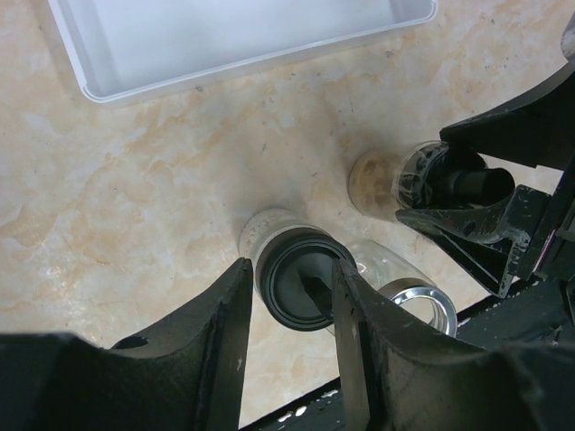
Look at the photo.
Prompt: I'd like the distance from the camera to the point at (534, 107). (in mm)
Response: 203 millimetres

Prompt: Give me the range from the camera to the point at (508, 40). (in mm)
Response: 367 millimetres

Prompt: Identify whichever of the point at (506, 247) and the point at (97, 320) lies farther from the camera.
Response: The point at (97, 320)

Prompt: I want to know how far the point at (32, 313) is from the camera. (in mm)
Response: 306 millimetres

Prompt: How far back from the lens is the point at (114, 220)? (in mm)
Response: 310 millimetres

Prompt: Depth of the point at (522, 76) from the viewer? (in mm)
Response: 376 millimetres

